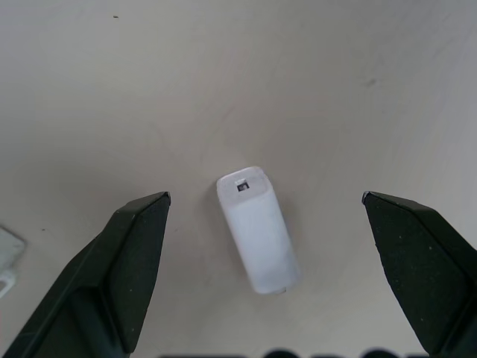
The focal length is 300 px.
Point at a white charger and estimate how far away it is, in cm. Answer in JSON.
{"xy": [258, 227], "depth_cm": 11.7}
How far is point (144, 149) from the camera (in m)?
0.129
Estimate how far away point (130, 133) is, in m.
0.125
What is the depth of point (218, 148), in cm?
13.3
